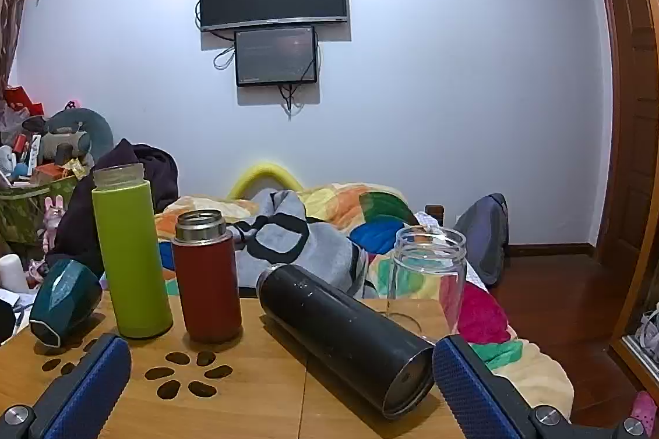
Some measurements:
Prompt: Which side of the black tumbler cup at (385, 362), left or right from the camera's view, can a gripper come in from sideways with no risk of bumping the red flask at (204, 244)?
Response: right

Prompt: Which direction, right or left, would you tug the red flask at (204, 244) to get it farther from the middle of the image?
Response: left

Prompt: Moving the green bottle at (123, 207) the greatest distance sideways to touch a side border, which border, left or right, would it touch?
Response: right

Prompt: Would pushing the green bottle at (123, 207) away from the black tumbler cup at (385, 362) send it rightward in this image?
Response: no

